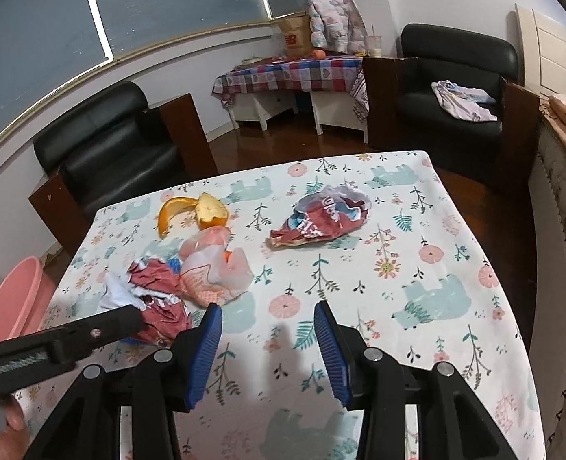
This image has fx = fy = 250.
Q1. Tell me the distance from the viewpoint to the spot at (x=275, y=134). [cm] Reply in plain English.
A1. The spot at (x=275, y=134) sits about 179.0cm away.

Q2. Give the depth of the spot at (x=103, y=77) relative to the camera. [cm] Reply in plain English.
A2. I'd estimate 110.3cm.

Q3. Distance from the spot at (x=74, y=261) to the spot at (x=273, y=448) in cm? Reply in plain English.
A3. About 35.3cm apart.

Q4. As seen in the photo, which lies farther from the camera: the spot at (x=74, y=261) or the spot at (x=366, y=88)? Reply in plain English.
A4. I'd go with the spot at (x=366, y=88).

